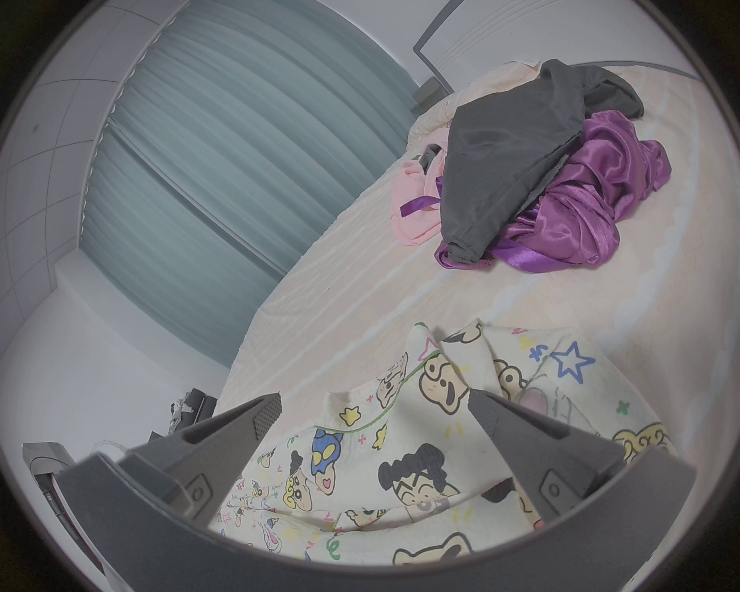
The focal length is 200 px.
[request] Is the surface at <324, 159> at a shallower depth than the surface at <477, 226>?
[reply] No
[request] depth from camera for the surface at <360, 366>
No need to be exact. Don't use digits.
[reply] Twenty-two centimetres
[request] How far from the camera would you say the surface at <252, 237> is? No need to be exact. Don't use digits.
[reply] One hundred thirty-six centimetres
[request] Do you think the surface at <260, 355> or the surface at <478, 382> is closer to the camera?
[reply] The surface at <478, 382>
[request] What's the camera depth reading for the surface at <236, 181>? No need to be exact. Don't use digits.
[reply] One hundred thirteen centimetres
